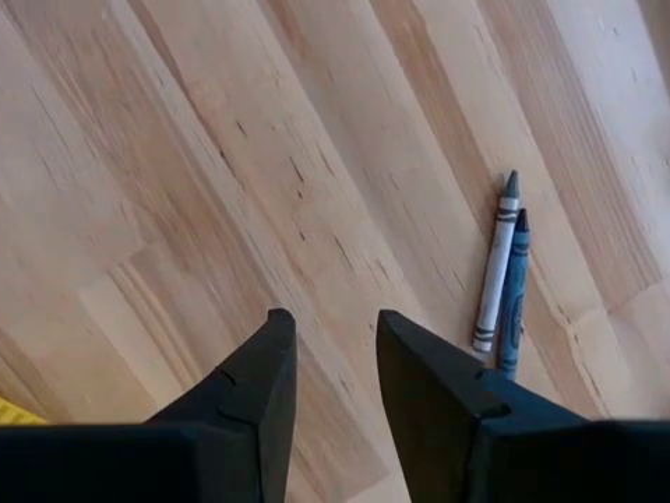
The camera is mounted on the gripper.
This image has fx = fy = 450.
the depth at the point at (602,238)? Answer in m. Approximately 0.246 m.
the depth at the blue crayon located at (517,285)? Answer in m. Approximately 0.232 m.
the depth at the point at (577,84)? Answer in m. Approximately 0.226 m.
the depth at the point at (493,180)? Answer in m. Approximately 0.226 m.
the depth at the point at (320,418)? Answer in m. Approximately 0.231 m.
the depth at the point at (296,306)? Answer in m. Approximately 0.217 m.
